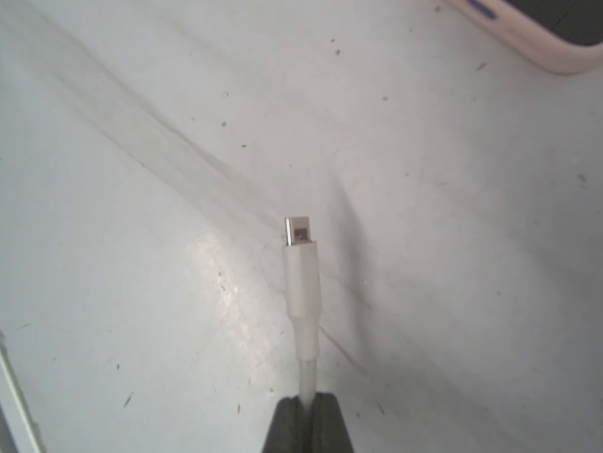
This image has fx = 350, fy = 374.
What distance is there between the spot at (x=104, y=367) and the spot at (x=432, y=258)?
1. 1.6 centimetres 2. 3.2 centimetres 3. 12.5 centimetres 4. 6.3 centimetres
3

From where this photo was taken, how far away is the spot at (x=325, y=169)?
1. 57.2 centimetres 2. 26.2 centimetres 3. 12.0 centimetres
3

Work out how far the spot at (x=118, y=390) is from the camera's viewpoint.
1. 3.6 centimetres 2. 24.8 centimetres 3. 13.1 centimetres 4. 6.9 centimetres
3

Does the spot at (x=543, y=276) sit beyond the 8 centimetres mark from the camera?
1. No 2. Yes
2

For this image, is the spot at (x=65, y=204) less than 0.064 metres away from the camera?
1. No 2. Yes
1

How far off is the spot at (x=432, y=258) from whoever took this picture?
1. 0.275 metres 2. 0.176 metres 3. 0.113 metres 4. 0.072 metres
3

